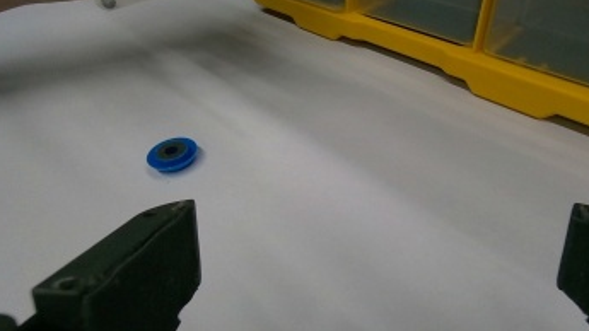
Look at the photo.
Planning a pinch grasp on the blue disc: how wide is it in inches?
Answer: About 1.1 inches
